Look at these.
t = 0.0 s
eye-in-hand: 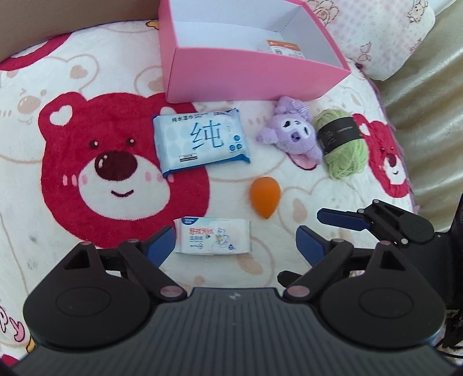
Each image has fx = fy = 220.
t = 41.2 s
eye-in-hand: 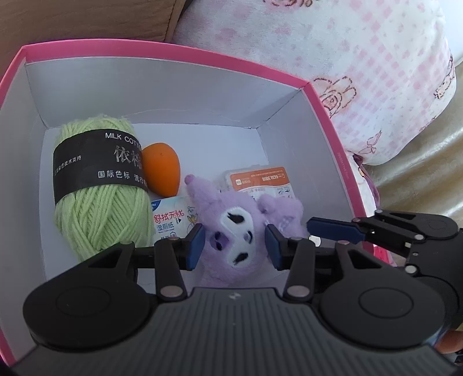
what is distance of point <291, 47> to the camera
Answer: 186 mm
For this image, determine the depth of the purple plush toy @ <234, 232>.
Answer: 143 mm
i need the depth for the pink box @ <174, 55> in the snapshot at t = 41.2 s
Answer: 146 mm
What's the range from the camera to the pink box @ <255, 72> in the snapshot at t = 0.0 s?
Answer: 258 mm
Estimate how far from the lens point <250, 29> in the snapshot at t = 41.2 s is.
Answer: 167 mm
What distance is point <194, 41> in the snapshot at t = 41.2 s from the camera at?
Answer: 180 mm
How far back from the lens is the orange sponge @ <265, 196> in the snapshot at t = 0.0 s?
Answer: 270 mm
